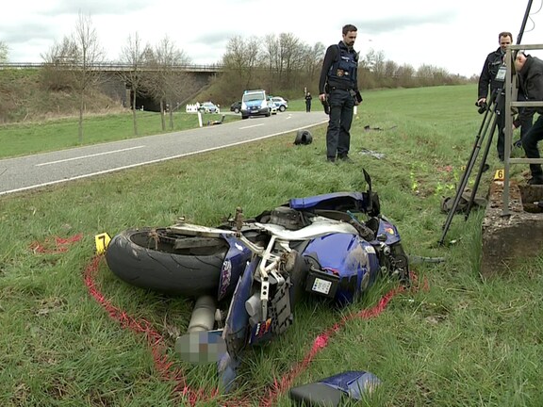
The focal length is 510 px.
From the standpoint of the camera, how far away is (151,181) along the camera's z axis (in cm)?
675

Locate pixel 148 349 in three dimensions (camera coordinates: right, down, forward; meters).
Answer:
(-0.71, 0.84, 2.98)

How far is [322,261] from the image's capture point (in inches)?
137

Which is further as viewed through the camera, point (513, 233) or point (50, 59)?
point (50, 59)

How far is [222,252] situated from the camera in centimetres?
351

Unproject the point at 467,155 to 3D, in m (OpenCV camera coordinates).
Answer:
(3.94, -0.96, 10.34)

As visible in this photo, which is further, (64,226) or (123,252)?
(64,226)

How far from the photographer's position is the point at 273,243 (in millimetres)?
3574

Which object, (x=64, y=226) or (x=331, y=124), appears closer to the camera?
(x=64, y=226)

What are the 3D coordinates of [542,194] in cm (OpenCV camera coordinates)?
(297, -10, 563)

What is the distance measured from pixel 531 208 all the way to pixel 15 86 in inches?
2325

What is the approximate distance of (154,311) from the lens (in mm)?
3361

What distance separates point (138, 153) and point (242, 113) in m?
22.2

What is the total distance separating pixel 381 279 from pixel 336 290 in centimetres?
59

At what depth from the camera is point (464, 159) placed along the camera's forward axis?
9.98m

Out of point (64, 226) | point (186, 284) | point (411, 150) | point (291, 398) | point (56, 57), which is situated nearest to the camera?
point (291, 398)

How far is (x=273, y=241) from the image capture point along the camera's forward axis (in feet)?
11.7

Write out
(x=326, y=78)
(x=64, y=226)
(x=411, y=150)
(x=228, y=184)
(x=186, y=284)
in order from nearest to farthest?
1. (x=186, y=284)
2. (x=64, y=226)
3. (x=228, y=184)
4. (x=326, y=78)
5. (x=411, y=150)

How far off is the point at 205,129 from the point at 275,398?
1767 centimetres

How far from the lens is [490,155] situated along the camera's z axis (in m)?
9.17

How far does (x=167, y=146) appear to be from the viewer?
1270 cm

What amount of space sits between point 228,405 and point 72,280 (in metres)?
1.44

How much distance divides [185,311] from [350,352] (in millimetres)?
1136
